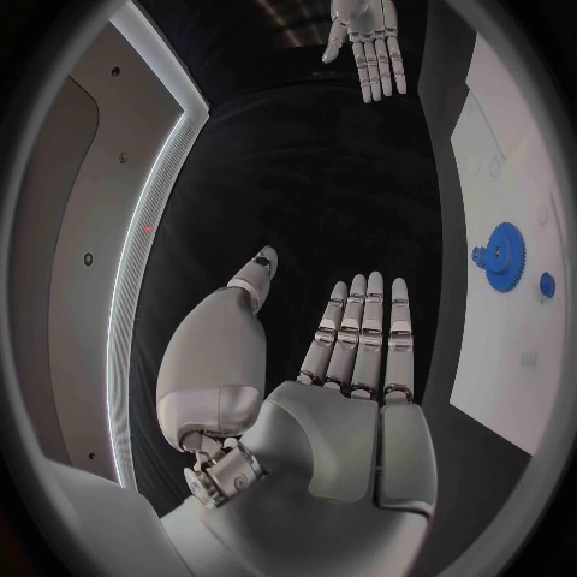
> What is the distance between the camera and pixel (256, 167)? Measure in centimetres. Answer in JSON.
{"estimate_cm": 62.6}
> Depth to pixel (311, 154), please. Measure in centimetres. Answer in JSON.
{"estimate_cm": 54.4}
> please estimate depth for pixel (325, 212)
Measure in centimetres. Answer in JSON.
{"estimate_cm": 52.2}
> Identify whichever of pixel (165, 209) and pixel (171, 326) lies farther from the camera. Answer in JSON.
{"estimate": "pixel (165, 209)"}
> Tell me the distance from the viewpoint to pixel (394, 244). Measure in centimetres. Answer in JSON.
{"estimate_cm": 46.9}
